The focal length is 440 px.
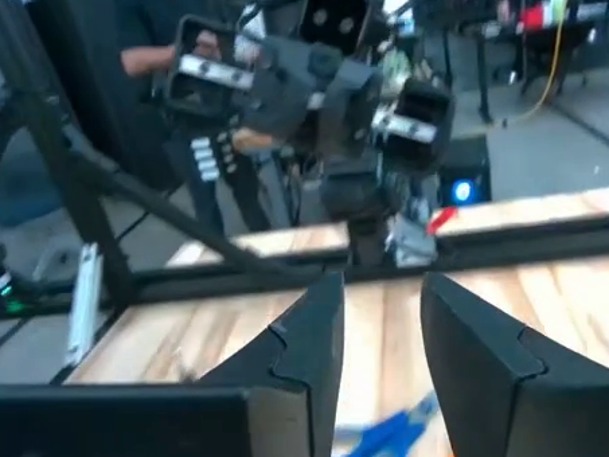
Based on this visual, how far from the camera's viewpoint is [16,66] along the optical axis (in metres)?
0.51

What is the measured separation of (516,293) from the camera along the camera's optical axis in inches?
18.54

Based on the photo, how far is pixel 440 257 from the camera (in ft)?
1.77

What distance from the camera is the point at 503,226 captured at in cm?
57.0

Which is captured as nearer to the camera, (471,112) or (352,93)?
(352,93)

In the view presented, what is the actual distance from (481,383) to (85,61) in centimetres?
389.3

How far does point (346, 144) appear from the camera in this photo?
0.27 m

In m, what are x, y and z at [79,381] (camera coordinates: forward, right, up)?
(0.527, -0.254, -0.174)

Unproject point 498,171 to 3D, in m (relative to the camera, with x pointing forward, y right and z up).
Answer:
(2.865, 1.326, 0.392)

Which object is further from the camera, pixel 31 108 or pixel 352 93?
pixel 31 108

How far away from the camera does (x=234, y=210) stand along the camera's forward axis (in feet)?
6.01

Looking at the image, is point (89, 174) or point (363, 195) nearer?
point (363, 195)

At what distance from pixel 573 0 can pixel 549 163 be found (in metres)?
1.66

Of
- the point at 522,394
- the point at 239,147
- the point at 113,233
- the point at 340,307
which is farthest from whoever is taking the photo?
the point at 239,147

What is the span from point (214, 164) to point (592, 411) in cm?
175.8

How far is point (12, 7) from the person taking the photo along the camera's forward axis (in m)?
0.50

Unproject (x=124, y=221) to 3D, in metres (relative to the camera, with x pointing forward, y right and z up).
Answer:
(3.512, -1.373, 0.060)

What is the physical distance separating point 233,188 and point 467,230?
1.29m

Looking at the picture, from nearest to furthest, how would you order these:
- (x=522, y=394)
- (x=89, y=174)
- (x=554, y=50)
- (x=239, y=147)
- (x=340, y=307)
(x=522, y=394) < (x=340, y=307) < (x=89, y=174) < (x=239, y=147) < (x=554, y=50)

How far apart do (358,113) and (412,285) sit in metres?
0.32

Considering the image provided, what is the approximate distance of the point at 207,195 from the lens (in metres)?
1.81

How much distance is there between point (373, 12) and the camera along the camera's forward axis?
0.29 meters
